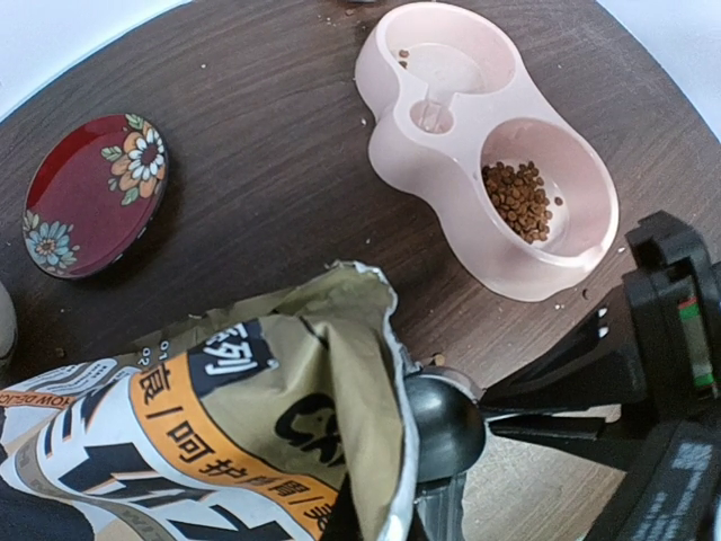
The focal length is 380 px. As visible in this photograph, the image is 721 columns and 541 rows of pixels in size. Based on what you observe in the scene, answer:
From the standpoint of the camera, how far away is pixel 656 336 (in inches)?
3.35

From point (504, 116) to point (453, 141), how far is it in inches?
2.24

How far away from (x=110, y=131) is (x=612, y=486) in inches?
22.08

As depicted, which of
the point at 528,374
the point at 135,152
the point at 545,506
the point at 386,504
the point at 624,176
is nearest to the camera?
the point at 386,504

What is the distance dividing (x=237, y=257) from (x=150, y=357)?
3.95 inches

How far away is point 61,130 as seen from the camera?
28.6 cm

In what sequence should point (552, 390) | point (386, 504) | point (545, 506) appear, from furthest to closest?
1. point (545, 506)
2. point (552, 390)
3. point (386, 504)

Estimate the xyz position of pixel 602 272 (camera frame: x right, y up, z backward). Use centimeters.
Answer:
(21.4, 0.9, -30.5)

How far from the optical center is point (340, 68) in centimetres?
32.8

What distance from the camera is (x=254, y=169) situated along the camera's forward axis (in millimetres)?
293

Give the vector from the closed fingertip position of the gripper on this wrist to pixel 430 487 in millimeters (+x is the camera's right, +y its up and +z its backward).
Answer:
(29, -47, -72)

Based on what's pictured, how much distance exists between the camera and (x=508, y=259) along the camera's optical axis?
0.839ft

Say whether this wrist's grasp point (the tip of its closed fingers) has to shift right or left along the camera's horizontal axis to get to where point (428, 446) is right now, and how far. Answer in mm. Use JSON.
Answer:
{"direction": "right", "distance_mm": 25}

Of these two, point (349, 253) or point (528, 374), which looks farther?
point (349, 253)

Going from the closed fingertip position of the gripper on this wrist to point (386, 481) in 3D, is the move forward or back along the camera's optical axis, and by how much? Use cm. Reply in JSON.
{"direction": "back", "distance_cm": 2.9}

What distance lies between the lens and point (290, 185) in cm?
29.3

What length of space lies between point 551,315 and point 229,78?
1.199 ft

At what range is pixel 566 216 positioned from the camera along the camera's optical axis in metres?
0.310

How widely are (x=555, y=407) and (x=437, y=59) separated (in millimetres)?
341

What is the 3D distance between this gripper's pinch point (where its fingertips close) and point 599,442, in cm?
8.0

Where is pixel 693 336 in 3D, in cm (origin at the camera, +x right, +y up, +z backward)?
(9.0, -1.5, -7.9)

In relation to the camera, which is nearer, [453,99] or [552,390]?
[552,390]

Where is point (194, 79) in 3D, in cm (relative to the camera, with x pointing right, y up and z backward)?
(-17.4, 20.0, -31.2)

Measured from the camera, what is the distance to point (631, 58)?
1.322ft

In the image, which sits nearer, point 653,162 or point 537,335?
point 537,335

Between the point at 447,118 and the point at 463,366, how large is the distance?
0.189 m

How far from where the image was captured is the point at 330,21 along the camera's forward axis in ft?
1.133
